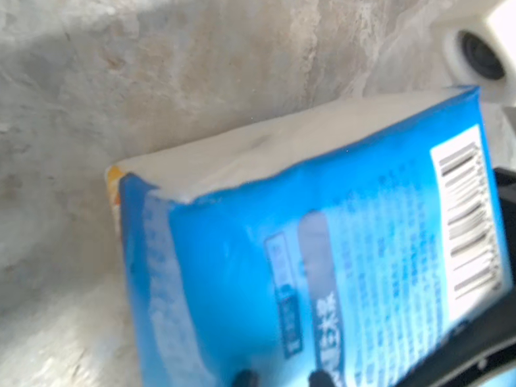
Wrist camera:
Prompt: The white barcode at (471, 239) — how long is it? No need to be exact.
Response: roughly 4 centimetres

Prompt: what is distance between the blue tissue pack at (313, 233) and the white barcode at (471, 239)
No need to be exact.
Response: roughly 5 centimetres

